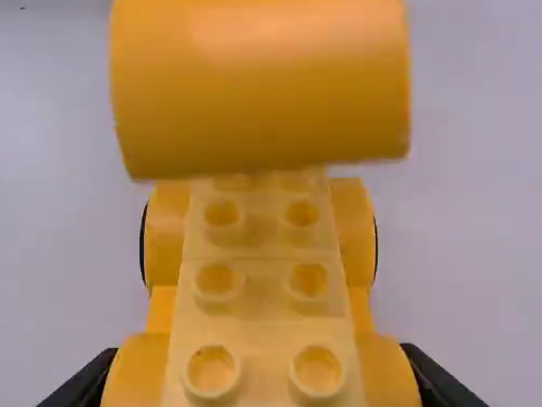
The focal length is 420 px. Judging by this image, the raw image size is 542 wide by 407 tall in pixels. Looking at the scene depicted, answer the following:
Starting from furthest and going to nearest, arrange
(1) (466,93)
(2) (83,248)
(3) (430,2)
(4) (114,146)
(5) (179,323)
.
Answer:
(3) (430,2), (1) (466,93), (4) (114,146), (2) (83,248), (5) (179,323)

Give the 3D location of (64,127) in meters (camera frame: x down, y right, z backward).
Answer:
(-0.032, -0.088, -0.177)

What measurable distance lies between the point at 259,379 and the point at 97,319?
0.227 feet

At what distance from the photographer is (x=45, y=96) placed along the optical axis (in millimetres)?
193

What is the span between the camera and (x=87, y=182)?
154 mm

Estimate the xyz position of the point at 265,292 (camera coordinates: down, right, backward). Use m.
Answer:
(0.016, -0.001, -0.077)

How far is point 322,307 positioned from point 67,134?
0.144 meters

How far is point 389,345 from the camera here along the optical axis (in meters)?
0.079

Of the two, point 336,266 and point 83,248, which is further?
point 83,248

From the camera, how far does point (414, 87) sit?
0.693 ft

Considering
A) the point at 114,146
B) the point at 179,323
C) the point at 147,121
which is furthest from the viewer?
the point at 114,146

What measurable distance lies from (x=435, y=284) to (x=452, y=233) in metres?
0.024

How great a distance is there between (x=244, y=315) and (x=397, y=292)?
2.72 inches

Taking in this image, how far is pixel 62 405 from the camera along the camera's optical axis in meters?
0.064

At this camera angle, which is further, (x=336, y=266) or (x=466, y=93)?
(x=466, y=93)

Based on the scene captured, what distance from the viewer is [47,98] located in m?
0.192

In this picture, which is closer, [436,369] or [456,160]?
[436,369]

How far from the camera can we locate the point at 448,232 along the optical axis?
0.475ft

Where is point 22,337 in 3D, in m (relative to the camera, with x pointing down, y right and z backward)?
(0.037, -0.068, -0.111)

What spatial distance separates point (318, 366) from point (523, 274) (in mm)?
98

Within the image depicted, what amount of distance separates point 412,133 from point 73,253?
0.466ft

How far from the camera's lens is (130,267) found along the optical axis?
0.422ft

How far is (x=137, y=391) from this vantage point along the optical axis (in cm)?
6.8
